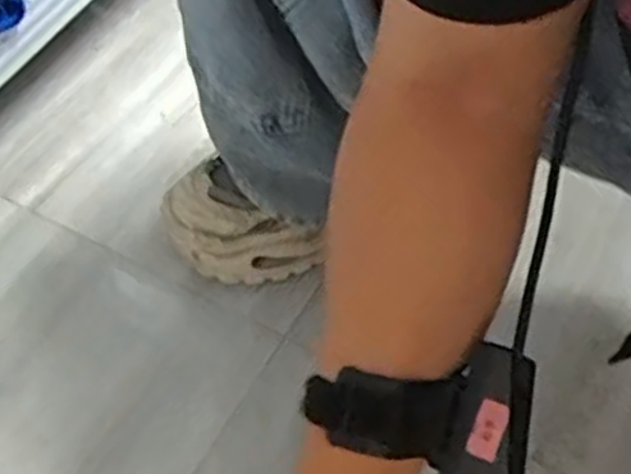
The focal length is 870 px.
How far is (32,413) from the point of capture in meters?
0.65

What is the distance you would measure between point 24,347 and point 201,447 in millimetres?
171

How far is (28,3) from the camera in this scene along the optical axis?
0.70m

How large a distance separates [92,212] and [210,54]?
0.29 meters

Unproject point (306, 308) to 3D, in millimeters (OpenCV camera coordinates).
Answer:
(-8, 58, 700)

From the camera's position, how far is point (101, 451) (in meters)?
0.62

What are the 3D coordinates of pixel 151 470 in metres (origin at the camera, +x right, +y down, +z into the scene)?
(-0.119, 0.169, 0.615)

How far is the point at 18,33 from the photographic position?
707 millimetres

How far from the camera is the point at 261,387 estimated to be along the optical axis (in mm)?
653

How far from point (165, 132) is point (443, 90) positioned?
0.51 meters

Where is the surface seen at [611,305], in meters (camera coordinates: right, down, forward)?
(0.231, 0.055, 0.698)

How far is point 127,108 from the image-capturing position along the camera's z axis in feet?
2.77

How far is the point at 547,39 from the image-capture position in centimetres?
35.3

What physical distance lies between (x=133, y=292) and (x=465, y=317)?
1.266 feet

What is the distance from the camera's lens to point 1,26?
681 millimetres

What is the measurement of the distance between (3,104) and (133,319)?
0.27 meters

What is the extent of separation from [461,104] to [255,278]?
0.37 meters

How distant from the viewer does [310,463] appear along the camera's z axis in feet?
1.28
